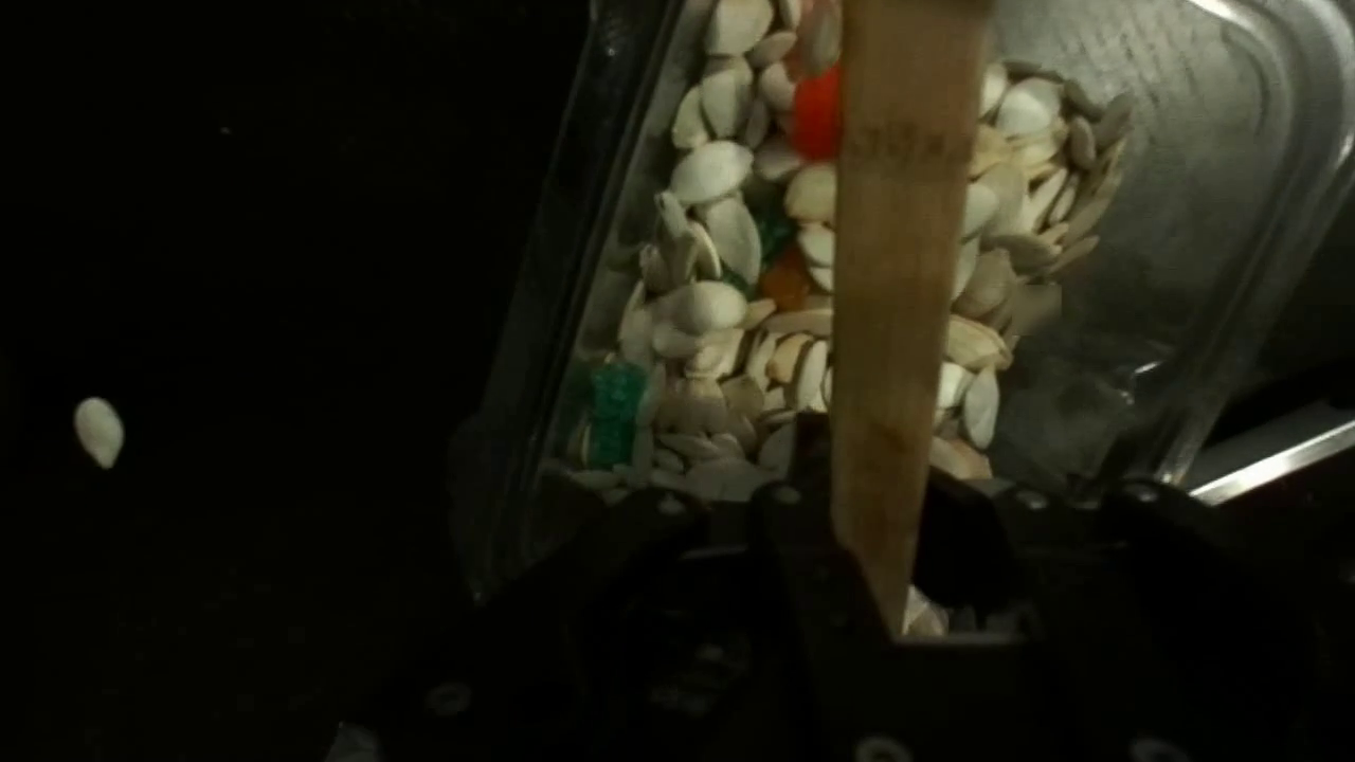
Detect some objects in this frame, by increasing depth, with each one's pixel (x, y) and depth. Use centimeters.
clear plastic container: [1238, 163], 15.7 cm
white pumpkin seed: [811, 194], 17.1 cm
white pumpkin seed: [774, 47], 17.1 cm
red candy: [815, 134], 17.2 cm
white pumpkin seed: [726, 87], 17.2 cm
white pumpkin seed: [775, 86], 17.2 cm
white pumpkin seed: [816, 241], 17.4 cm
white pumpkin seed: [689, 130], 17.5 cm
white pumpkin seed: [715, 169], 17.7 cm
white pumpkin seed: [995, 79], 18.4 cm
white pumpkin seed: [1030, 106], 18.4 cm
orange candy: [788, 283], 18.6 cm
white pumpkin seed: [781, 367], 19.6 cm
white pumpkin seed: [980, 404], 19.6 cm
white pumpkin seed: [811, 368], 19.6 cm

